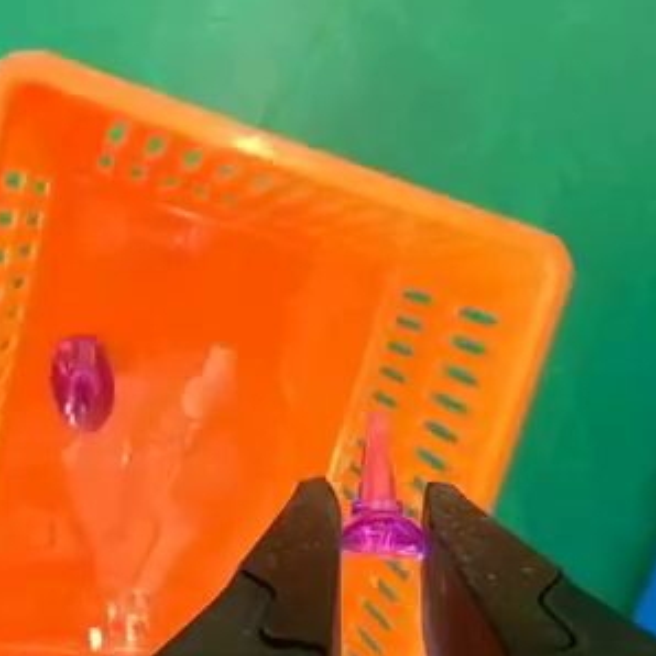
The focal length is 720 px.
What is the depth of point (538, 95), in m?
0.196
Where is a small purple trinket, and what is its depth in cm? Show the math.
Position in the image: (80, 373)
Opposite edges: (82, 335), (82, 430)
Apparent size = 430 - 335 = 95 px
Real size ~ 2.4 cm
Depth = focal length * real size / apparent size = 720 * 2.4 / 95 = 18.2 cm
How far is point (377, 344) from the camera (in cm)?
19.4
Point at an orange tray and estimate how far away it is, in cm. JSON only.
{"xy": [300, 296], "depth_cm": 18.6}
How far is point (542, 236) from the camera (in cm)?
14.2
